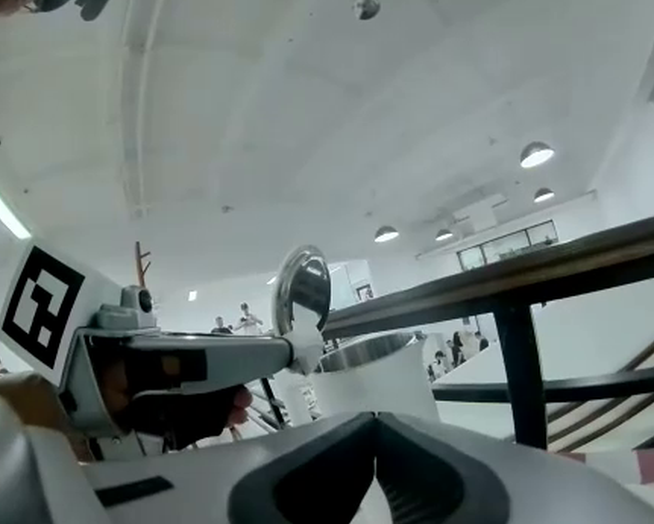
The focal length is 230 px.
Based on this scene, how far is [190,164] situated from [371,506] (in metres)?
4.132

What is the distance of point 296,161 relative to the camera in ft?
12.520

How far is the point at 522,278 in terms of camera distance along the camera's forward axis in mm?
253

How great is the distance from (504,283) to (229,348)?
13.85 inches

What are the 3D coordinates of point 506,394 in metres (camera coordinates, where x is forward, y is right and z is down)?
(0.278, 0.307, 0.225)

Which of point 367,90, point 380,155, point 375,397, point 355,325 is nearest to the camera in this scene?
point 375,397

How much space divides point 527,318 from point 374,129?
12.500 feet

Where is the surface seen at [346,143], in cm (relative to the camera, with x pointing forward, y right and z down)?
(360.8, 25.8, -190.8)

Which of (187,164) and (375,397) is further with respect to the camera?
(187,164)

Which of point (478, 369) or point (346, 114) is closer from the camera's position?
point (478, 369)

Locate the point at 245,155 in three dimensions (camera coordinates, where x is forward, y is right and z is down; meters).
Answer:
(3.463, -1.265, -1.612)

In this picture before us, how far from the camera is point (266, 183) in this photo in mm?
4116

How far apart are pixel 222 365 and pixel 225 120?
3523mm

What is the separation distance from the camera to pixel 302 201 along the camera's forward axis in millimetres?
4856

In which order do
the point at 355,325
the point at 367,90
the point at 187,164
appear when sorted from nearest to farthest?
the point at 355,325
the point at 367,90
the point at 187,164

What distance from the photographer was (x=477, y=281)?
1.020 feet

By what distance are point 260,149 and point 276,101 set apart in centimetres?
83.1

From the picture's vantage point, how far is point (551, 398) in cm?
21.4

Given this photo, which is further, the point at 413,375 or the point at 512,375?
the point at 512,375

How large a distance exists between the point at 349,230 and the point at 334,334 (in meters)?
5.127

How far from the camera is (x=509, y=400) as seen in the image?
27.2cm

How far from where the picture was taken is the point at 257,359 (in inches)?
5.69

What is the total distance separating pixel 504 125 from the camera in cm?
300.6
